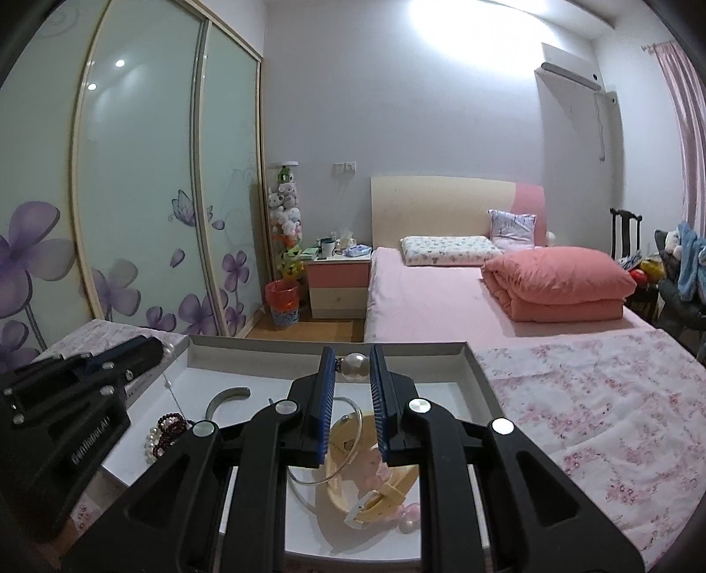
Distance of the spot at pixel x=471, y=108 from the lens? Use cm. 166.5
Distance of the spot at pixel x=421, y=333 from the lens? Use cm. 93.4
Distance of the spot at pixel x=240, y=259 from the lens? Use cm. 174.8
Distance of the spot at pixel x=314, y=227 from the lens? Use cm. 210.6
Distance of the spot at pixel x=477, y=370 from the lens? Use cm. 22.1
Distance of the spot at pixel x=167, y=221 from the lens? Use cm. 106.2
